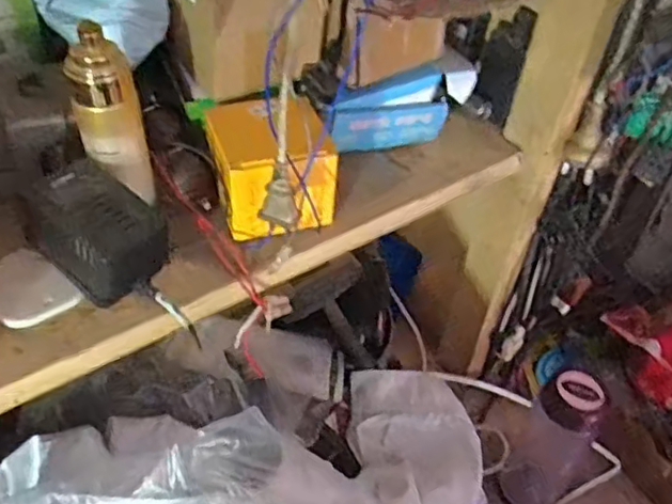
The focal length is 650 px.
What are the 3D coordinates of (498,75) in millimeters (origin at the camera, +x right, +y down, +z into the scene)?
(154, -168, 615)

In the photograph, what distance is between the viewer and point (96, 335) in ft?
1.387

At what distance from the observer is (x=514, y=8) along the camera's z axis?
0.607 m

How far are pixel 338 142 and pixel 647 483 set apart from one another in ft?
5.241

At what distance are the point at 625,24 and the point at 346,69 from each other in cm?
22.4

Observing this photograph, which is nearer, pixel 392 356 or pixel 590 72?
pixel 590 72

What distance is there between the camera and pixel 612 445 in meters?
1.762

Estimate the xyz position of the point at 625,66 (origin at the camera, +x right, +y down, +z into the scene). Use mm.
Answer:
(237, -152, 531)

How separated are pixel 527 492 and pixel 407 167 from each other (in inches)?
16.04

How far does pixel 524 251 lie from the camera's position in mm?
682

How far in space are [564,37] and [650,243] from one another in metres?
1.911

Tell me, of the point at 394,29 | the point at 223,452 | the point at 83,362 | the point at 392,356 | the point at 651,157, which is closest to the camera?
the point at 83,362

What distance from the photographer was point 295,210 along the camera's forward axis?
1.417 ft

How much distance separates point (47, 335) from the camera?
41.7cm

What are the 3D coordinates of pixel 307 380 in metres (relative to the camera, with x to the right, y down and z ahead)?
(-0.032, 0.145, 0.732)

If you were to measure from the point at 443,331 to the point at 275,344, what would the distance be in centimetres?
23.7

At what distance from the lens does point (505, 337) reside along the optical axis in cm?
78.2

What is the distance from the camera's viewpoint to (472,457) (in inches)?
27.04

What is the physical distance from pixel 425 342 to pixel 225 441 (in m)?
0.446

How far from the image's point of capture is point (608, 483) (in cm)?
74.5

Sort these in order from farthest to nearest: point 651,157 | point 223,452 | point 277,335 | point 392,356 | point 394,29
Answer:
point 392,356, point 277,335, point 651,157, point 394,29, point 223,452

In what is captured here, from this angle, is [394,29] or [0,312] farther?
[394,29]

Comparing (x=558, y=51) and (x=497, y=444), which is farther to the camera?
(x=497, y=444)
